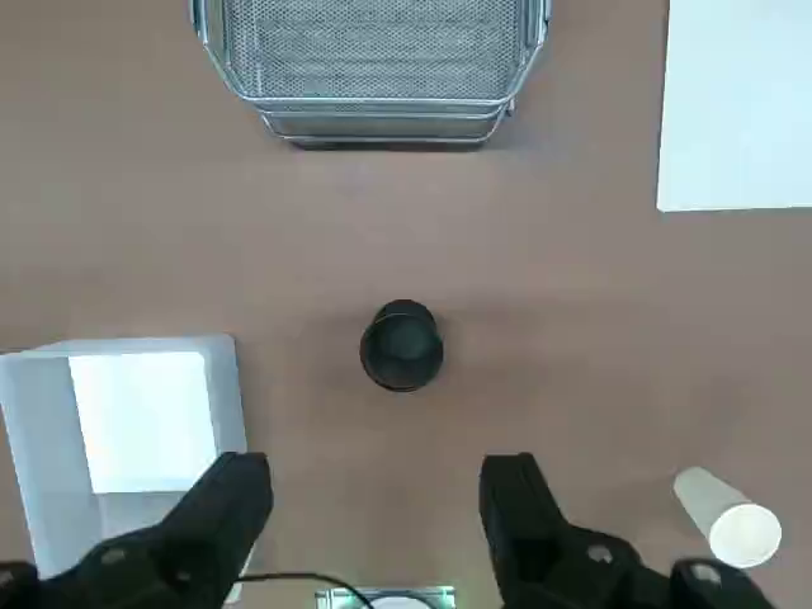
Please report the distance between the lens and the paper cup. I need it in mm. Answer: 552 millimetres
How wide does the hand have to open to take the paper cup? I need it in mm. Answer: 69 millimetres
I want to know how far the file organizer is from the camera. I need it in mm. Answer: 550 millimetres
